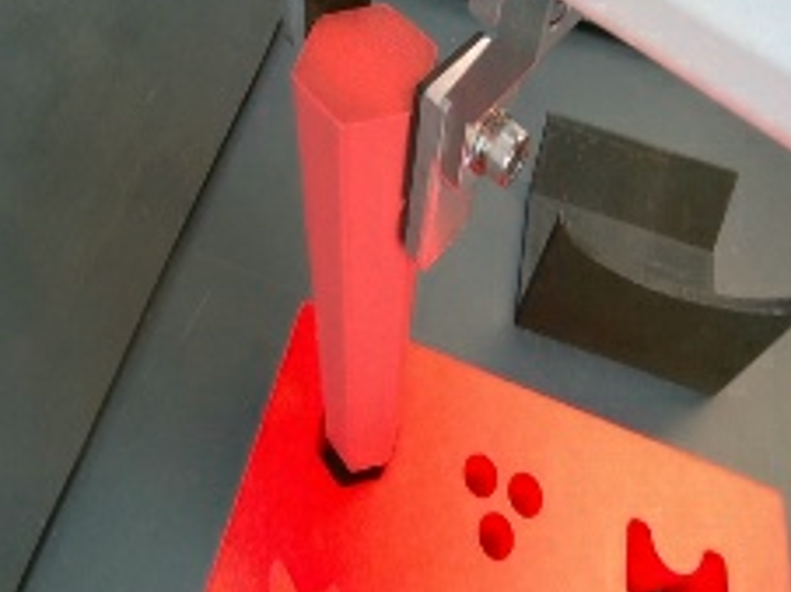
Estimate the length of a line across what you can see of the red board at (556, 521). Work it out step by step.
Physical size ≈ 23.8 cm
Endpoints: (232, 521), (782, 521)
Apparent size = 782 − 232 = 550 px
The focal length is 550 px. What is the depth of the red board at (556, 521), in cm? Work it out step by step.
Distance from the camera = focal length × physical size / apparent size = 550 × 23.8 / 550 = 23.8 cm
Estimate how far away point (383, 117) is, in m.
0.115
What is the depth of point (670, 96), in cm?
41.9
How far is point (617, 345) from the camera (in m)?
0.313
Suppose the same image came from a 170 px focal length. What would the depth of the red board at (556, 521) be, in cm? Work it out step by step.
Distance from the camera = focal length × physical size / apparent size = 170 × 23.8 / 550 = 7.4 cm
